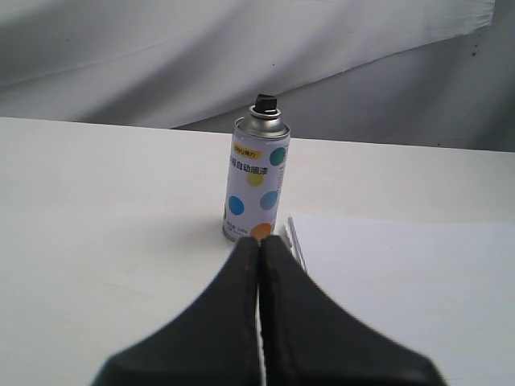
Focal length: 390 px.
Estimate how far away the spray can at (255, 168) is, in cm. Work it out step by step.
Physical size ≈ 5.6 cm
Edge pixels: (229, 164), (283, 173)
Size in pixels = √((283 − 229)² + (173 − 164)²) = 55 px
Depth = focal length × physical size ÷ size in pixels = 390 × 5.6 ÷ 55 = 39.7 cm
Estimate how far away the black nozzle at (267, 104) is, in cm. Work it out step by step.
Physical size ≈ 2.0 cm
Edge pixels: (255, 102), (276, 106)
Size in pixels = √((276 − 255)² + (106 − 102)²) = 21 px
Depth = focal length × physical size ÷ size in pixels = 390 × 2.0 ÷ 21 = 37.1 cm
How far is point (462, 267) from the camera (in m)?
0.440
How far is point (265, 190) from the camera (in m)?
0.403
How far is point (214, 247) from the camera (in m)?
0.428
